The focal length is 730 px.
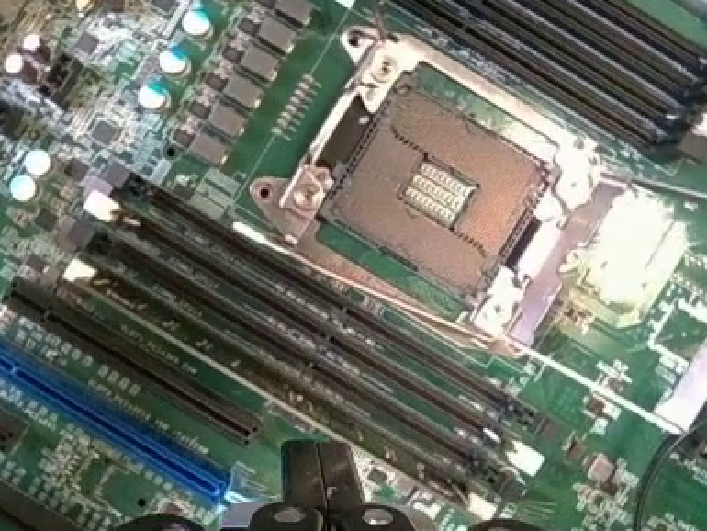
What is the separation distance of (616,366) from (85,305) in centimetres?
17.1

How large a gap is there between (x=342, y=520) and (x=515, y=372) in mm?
134

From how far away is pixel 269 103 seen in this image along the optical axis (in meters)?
0.228

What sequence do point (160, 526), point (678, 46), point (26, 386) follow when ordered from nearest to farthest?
point (160, 526) < point (26, 386) < point (678, 46)

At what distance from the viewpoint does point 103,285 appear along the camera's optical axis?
22.0 centimetres

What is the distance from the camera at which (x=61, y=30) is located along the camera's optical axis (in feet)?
0.722

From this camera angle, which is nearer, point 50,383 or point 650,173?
point 50,383

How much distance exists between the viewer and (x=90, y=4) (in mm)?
220

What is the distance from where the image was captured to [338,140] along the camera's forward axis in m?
0.230

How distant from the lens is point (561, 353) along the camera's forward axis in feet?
0.791

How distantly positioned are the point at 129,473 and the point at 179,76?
12.8cm

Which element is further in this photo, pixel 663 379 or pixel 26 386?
pixel 663 379

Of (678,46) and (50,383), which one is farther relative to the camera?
(678,46)

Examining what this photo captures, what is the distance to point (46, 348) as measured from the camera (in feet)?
0.730

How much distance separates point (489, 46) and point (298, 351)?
0.112m

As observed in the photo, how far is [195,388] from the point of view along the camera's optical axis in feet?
0.723

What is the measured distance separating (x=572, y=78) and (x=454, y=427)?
0.384 feet

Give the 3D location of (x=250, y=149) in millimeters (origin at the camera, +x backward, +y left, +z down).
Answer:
(-228, 33, -37)

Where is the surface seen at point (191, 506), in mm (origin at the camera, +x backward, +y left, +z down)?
(-230, 52, 78)

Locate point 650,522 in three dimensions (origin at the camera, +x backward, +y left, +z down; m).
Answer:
(-0.246, -0.095, 0.083)

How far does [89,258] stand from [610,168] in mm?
167

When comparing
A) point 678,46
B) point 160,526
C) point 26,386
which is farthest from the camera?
point 678,46

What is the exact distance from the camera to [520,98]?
0.238 m
